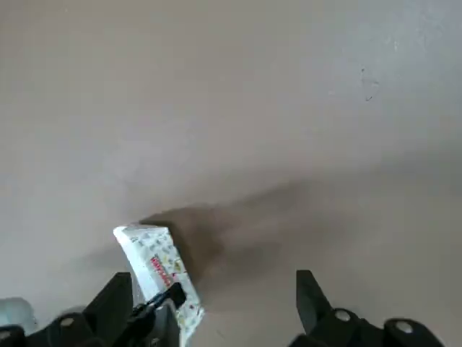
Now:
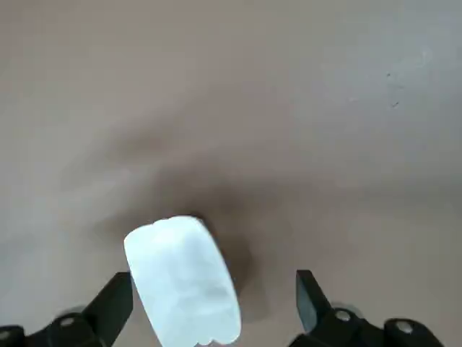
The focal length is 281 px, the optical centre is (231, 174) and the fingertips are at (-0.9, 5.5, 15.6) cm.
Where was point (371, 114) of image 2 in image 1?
[348, 107]
